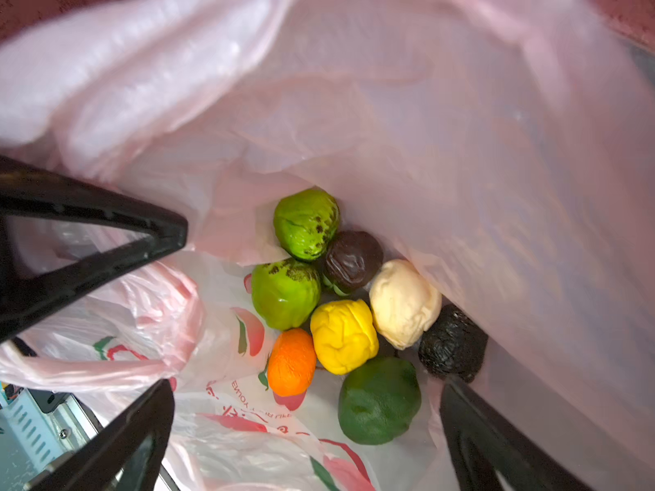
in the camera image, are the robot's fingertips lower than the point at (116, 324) yes
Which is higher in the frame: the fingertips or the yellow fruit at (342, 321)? the yellow fruit at (342, 321)
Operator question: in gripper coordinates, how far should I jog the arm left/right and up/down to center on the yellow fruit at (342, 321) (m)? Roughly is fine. right 0.04m, down 0.10m
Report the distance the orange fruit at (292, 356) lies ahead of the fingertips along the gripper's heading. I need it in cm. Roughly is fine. approx. 13cm
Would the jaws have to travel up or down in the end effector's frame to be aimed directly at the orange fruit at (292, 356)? down
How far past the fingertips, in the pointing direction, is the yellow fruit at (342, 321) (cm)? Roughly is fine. approx. 14cm
